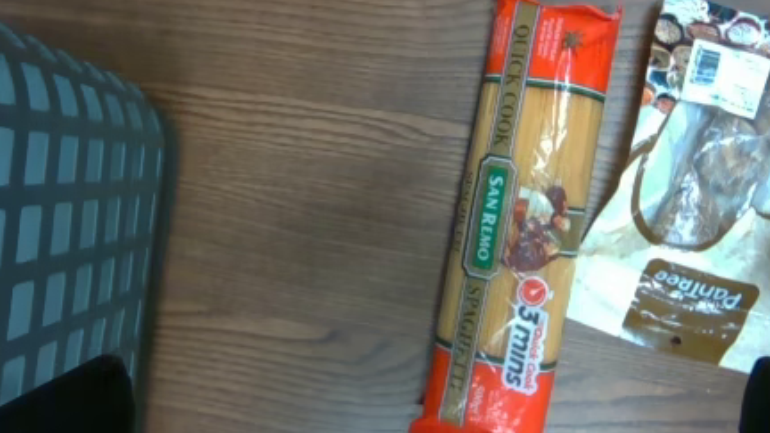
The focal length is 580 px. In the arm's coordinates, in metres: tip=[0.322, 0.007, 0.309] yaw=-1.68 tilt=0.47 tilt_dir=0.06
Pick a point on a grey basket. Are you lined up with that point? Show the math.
Grey basket: at (11, 145)
Where the gripper would land: (464, 238)
Gap right in the picture ≈ -0.188 m
Gap up in the picture ≈ 0.050 m
Picture right, in the arm's axes = (cos(yaw), sin(yaw)) = (cos(-1.68), sin(-1.68)) = (-0.109, -0.994)
Picture up, in the arm's axes = (-sin(yaw), cos(yaw)) = (0.994, -0.109)
Move = gap right × picture right + gap up × picture up = -0.188 × (-0.109, -0.994) + 0.050 × (0.994, -0.109) = (0.070, 0.181) m
Target = tip + move = (0.322, 0.007) + (0.070, 0.181) = (0.392, 0.188) m
Length of the move = √(0.070² + 0.181²) = 0.194 m
Lined up (within 0.02 m)? 0.194 ≥ 0.02, so no
